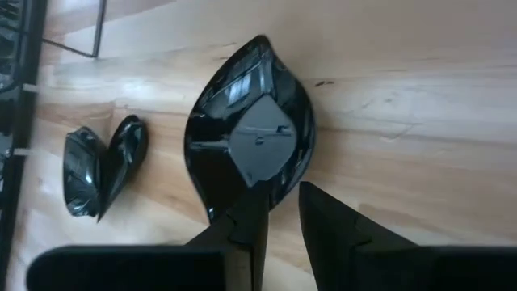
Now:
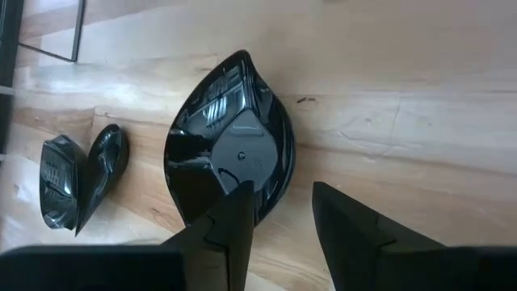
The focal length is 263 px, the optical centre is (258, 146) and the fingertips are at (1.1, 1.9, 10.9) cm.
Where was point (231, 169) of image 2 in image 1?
[249, 154]
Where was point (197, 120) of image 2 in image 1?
[219, 101]
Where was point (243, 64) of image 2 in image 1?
[262, 48]
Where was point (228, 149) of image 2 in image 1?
[247, 133]
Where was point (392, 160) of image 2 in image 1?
[410, 139]
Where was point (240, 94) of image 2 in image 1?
[260, 78]
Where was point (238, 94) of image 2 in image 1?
[258, 76]
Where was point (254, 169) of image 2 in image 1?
[272, 154]
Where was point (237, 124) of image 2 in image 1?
[256, 109]
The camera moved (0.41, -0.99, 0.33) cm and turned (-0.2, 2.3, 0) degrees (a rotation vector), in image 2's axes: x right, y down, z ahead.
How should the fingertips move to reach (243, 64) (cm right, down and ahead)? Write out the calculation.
Same point in image 1: (262, 48)
Lens distortion: small
Without the rotation = (262, 48) rotated by (0.2, -2.3, 0) degrees = (251, 47)
Parallax in y = 47 - 64 = -17 px
Pixels from centre = 47 - 146 = -99 px
Depth = (focal length * move down - pixels from centre * move ahead) / parallax = (263 * (-0.99) - (-99) * 0.33) / (-17) = (-260.37 - (-32.67)) / (-17) = -227.7 / (-17) = 13.4 cm
Right of the camera = (x - centre x) * depth / focal length = (243 - 258) * 13.4 / 263 = -0.8 cm
Down from the camera = (y - centre y) * depth / focal length = (64 - 146) * 13.4 / 263 = -4.2 cm
Offset = (right, down, depth) - fingertips = (-0.8, -4.2, 13.4) - (1.1, 1.9, 10.9) = (-1.9, -6.1, 2.5) cm
Between the fingers? no
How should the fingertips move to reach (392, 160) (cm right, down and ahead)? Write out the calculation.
Same point in image 1: (410, 139)
Lens distortion: small
Without the rotation = (410, 139) rotated by (0.2, -2.3, 0) degrees = (396, 138)
Parallax in y = 138 - 160 = -22 px
Pixels from centre = 138 - 146 = -8 px
Depth = (focal length * move down - pixels from centre * move ahead) / parallax = (263 * (-0.99) - (-8) * 0.33) / (-22) = (-260.37 - (-2.64)) / (-22) = -257.73 / (-22) = 11.7 cm
Right of the camera = (x - centre x) * depth / focal length = (392 - 258) * 11.7 / 263 = 6.0 cm
Down from the camera = (y - centre y) * depth / focal length = (160 - 146) * 11.7 / 263 = 0.6 cm
Offset = (right, down, depth) - fingertips = (6.0, 0.6, 11.7) - (1.1, 1.9, 10.9) = (4.9, -1.3, 0.8) cm
Between the fingers? maybe
